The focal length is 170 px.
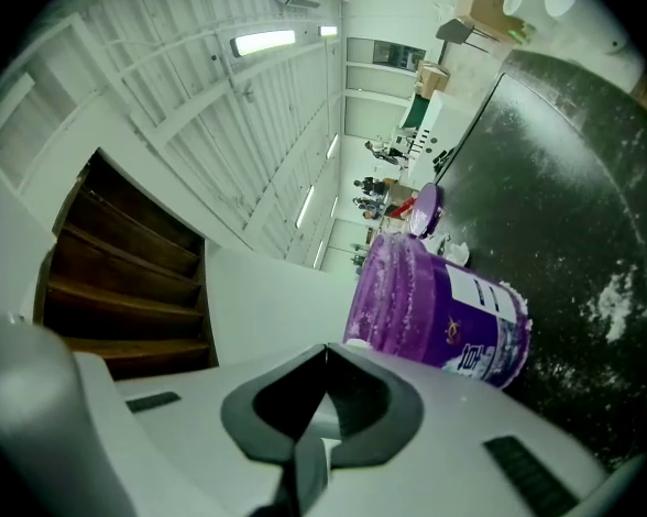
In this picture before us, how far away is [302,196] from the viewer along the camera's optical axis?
12.665 feet

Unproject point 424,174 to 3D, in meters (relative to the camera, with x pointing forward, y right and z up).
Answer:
(2.665, 1.888, 1.598)

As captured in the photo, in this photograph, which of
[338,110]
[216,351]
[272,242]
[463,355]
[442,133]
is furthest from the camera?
[338,110]

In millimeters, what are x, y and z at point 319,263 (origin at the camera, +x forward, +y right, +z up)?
(4236, -99, -126)

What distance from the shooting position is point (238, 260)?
1515mm

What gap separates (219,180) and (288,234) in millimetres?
2239

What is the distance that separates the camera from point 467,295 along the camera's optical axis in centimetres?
9.7

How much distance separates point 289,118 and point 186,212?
8.242 feet

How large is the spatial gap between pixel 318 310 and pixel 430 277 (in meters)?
1.317

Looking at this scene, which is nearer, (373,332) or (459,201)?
(373,332)

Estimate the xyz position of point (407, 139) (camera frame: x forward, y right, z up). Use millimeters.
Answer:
(3865, 2382, 3423)

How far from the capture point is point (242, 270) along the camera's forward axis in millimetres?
1472

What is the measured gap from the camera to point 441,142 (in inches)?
76.11

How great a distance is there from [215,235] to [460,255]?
1.863m

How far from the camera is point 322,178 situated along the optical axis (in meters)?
4.057

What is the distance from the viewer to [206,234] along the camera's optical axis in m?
1.398

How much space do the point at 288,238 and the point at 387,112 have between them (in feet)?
14.584

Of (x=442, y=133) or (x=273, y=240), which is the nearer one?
(x=442, y=133)

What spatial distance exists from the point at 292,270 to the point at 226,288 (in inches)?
25.02

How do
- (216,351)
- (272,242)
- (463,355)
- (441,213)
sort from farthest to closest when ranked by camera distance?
(272,242) > (216,351) > (441,213) > (463,355)

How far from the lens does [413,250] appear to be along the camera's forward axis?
113mm

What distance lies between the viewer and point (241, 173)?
191.4 cm

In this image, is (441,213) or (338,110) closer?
(441,213)
